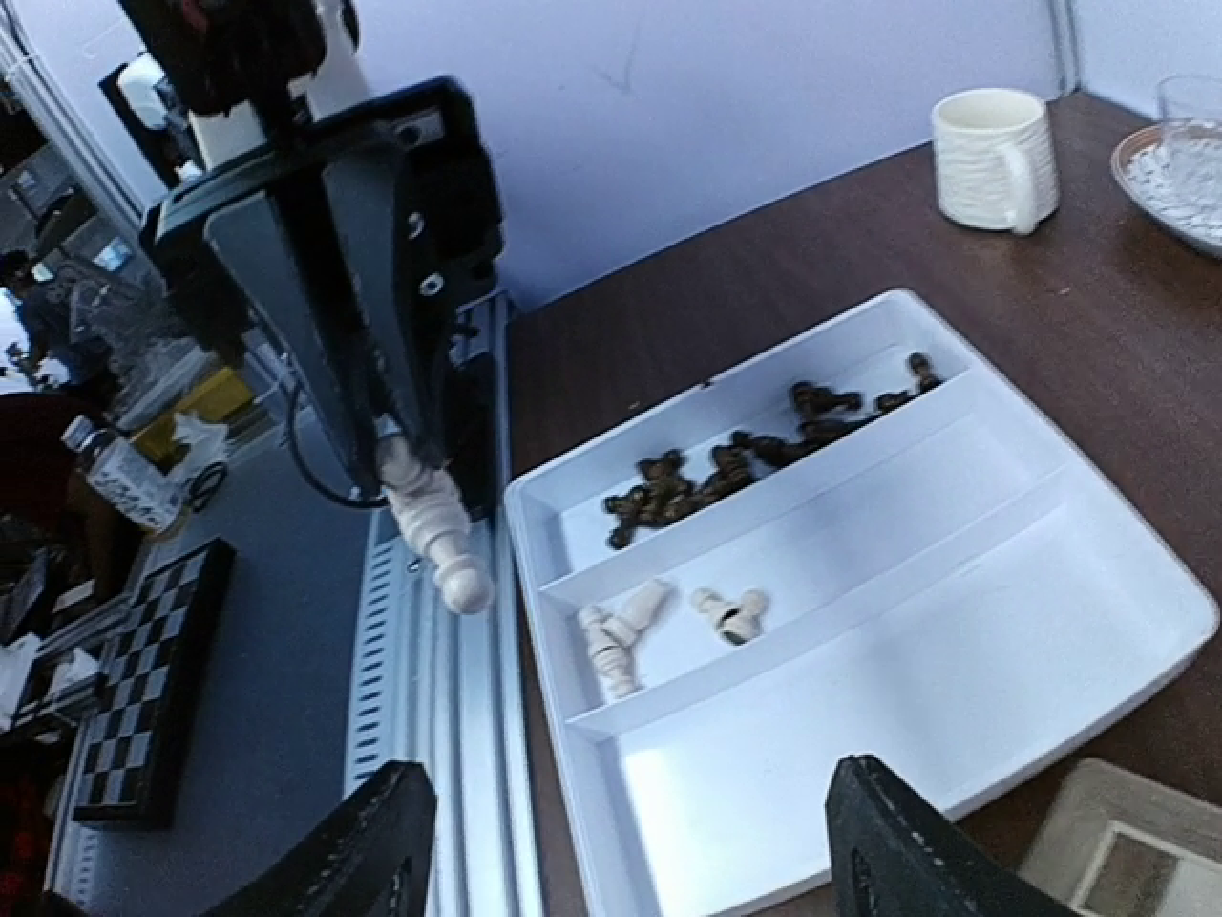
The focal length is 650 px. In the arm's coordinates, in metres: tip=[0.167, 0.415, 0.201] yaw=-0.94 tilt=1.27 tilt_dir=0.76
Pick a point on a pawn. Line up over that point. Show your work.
Pawn: pixel (736, 621)
Where the gripper would land: (810, 904)
Offset right in the image: about -0.013 m
Offset up in the image: about 0.135 m
Image right, in the arm's axes = (cos(yaw), sin(yaw)) = (cos(-0.94), sin(-0.94)) = (0.590, -0.808)
Image up, in the arm's axes = (-sin(yaw), cos(yaw)) = (0.808, 0.590)
Move = offset right * image right + offset up * image up = -0.013 * (0.590, -0.808) + 0.135 * (0.808, 0.590) = (0.101, 0.090) m
Goal = tip + move = (0.167, 0.415) + (0.101, 0.090) = (0.268, 0.505) m
Distance to move = sqrt(0.101^2 + 0.090^2) = 0.135 m
Lined up already (within 0.02 m)? 0.135 >= 0.02, so no
